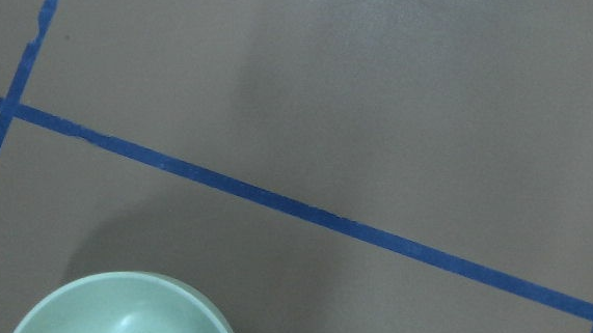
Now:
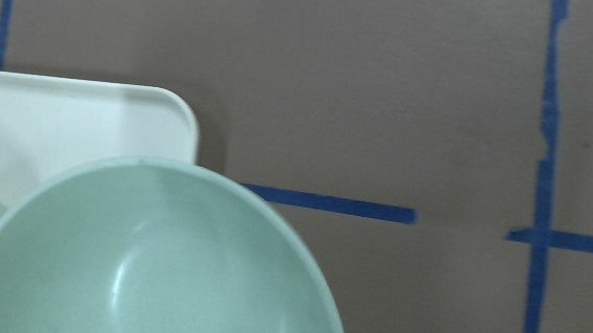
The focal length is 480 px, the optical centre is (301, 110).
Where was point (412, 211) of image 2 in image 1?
out of view
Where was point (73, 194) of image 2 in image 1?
out of view
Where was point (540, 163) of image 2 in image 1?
[28, 45]
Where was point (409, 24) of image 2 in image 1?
out of view
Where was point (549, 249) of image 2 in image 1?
[13, 119]
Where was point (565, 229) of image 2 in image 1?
[30, 104]
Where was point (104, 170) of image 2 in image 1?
out of view
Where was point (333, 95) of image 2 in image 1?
out of view
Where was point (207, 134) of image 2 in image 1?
out of view
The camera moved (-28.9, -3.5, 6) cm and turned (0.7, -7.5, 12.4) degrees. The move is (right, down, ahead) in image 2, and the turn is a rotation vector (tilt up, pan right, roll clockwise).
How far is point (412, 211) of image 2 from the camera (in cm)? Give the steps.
Same point in image 1: out of view, so can't triangulate
Estimated depth ≈ 29.9 cm
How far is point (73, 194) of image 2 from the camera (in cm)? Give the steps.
Same point in image 1: out of view, so can't triangulate
Estimated depth ≈ 18.9 cm
